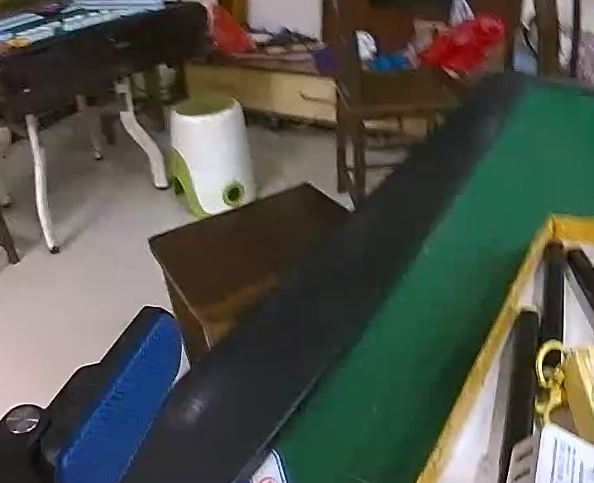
Prompt: How far back from the lens is the box at (471, 475), in m? A rough figure will do. (Use "not visible" if it's out of view.)
Response: ~0.2 m

Prompt: What depth would a depth sensor at the camera report for the spot at (368, 27), in m? A rough figure will do.
Response: ~2.5 m

Prompt: Point to a dark low stool. (Use "not visible" if it's out of view.)
Response: (241, 255)

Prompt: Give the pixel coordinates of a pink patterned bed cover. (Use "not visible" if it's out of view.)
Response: not visible

Prompt: What's the 3D distance the spot at (30, 65) to the spot at (50, 344), in m? A rough figure will do.
Response: ~0.8 m

